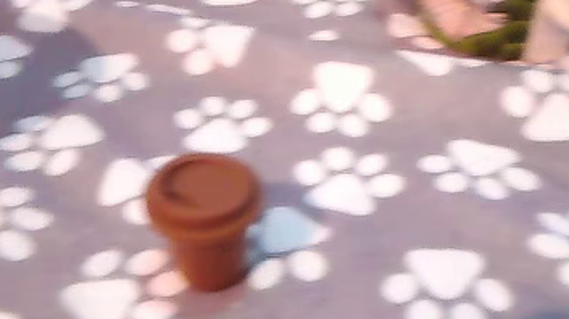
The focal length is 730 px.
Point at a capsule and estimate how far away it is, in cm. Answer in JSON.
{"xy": [202, 219], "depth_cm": 17.2}
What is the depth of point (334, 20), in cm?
29.0
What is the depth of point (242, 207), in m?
0.176
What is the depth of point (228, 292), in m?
0.195
